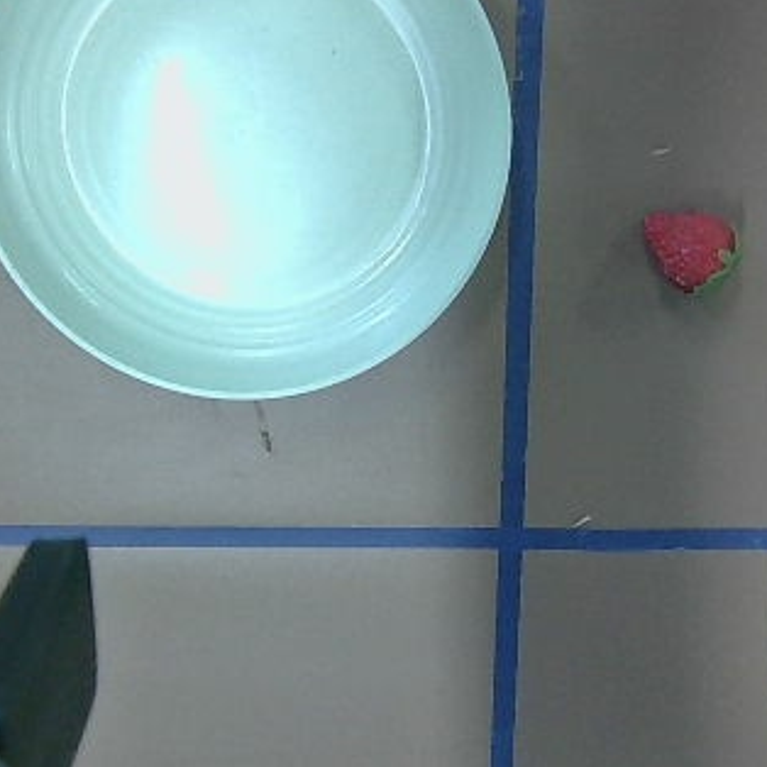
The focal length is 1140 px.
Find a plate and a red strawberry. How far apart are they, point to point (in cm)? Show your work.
Plate: at (238, 108), depth ≈ 42.7 cm
Red strawberry: at (692, 247), depth ≈ 41.5 cm
Offset across the image ≈ 17.4 cm
Depth offset = 42.7 − 41.5 = 1.2 cm
Distance = √(offset across the image² + depth offset²) = √(17.4² + 1.2²) = 17.4 cm
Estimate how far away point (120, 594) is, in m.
0.496
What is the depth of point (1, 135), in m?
0.418
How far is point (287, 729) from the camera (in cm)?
51.3
